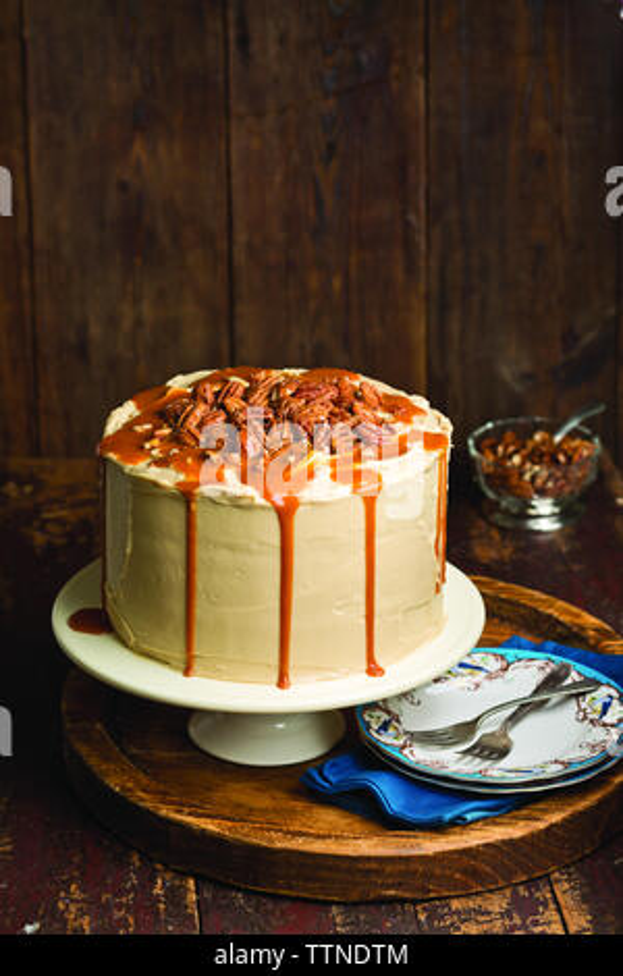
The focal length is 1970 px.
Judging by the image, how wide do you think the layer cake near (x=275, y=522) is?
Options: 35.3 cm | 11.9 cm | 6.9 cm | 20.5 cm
20.5 cm

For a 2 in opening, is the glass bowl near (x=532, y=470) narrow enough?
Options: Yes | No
No

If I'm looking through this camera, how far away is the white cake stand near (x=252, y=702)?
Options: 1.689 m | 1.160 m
1.160 m

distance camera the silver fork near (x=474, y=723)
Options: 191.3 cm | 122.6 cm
122.6 cm

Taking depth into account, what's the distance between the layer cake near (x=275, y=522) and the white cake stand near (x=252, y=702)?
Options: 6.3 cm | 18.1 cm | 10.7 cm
10.7 cm

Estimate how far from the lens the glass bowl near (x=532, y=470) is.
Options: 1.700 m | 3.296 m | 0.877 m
1.700 m

